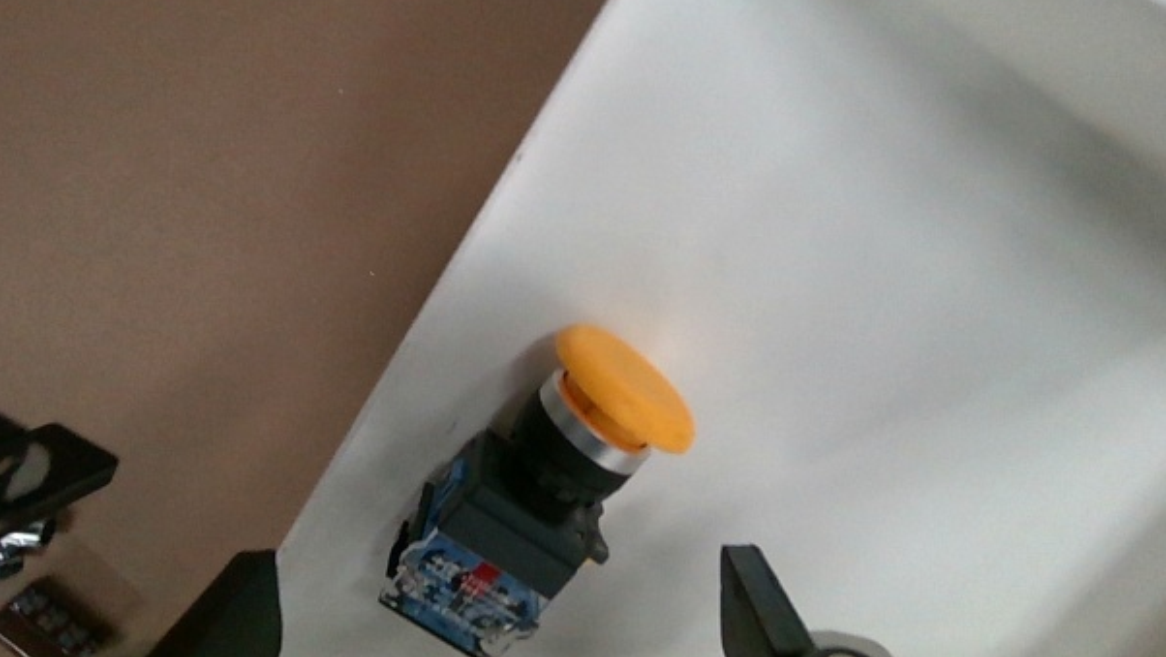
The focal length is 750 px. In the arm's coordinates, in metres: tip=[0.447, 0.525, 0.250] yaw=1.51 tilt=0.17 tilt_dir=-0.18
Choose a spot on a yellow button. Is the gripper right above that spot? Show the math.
Yellow button: pixel (574, 489)
Going straight down, the gripper lands at: (508, 502)
Gap right in the picture ≈ 0.016 m
Gap up in the picture ≈ 0.001 m
Picture right, in the arm's axes = (cos(yaw), sin(yaw)) = (cos(1.51), sin(1.51)) = (0.061, 0.998)
Picture up, in the arm's axes = (-sin(yaw), cos(yaw)) = (-0.998, 0.061)
Move = gap right × picture right + gap up × picture up = 0.016 × (0.061, 0.998) + 0.001 × (-0.998, 0.061) = (0.000, 0.016) m
Target = tip + move = (0.447, 0.525) + (0.000, 0.016) = (0.447, 0.541) m
Length of the move = √(0.000² + 0.016²) = 0.016 m
Lined up (within 0.02 m)? 0.016 < 0.02, so yes
